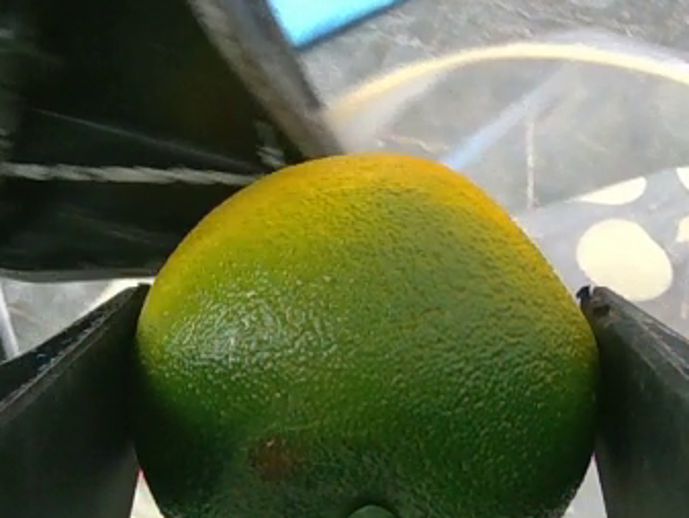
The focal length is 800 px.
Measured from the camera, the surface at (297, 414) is 4.2 inches away.
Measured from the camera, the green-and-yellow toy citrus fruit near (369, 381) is 4.2 inches away.
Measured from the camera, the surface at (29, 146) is 5.0 inches away.
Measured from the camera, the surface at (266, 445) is 4.3 inches away.
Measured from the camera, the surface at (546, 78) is 16.1 inches away.
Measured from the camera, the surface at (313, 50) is 19.7 inches away.
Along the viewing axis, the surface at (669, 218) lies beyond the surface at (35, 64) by 9.2 inches.
